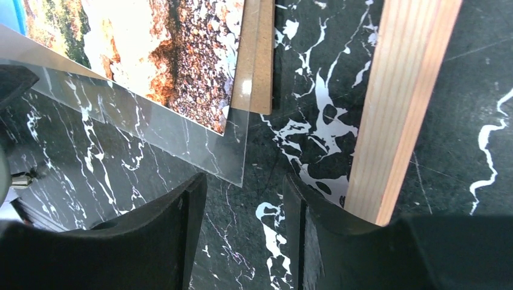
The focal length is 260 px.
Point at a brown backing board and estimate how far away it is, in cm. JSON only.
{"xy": [417, 21], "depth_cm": 7.8}
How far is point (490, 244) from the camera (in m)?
0.032
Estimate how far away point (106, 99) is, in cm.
20.7
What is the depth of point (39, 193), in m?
0.436
